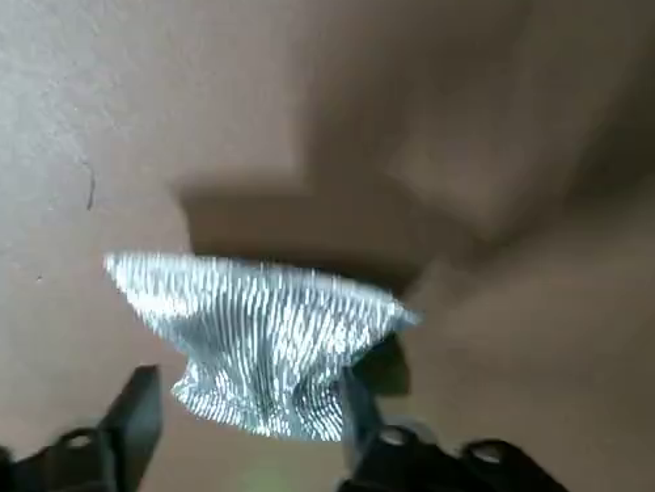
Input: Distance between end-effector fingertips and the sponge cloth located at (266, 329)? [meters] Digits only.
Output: 0.023
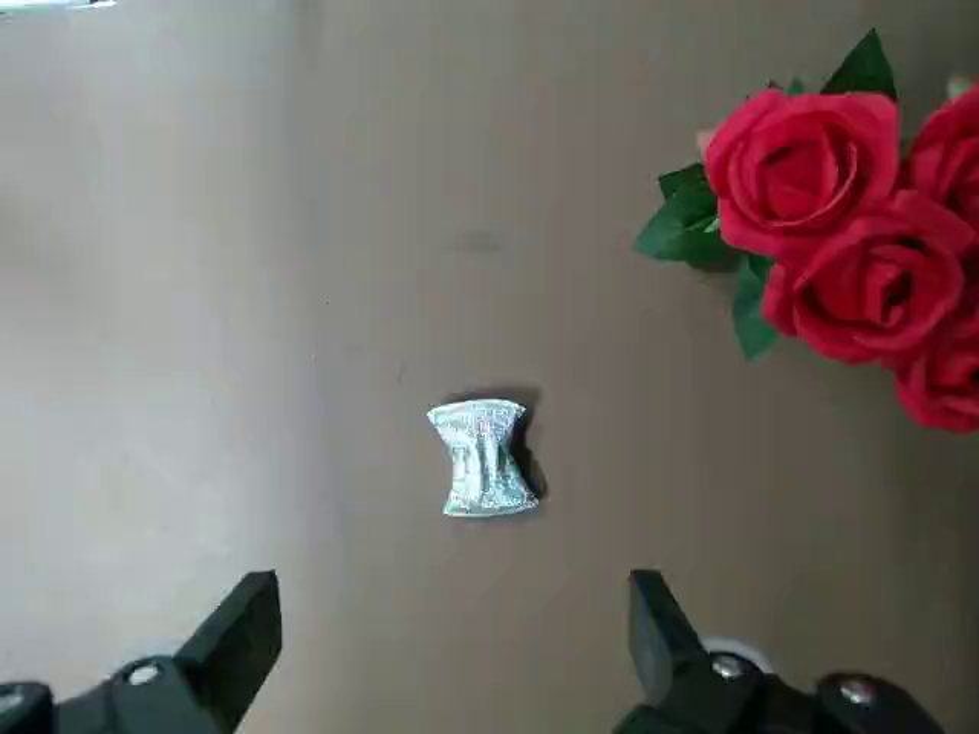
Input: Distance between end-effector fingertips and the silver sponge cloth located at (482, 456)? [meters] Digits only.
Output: 0.421
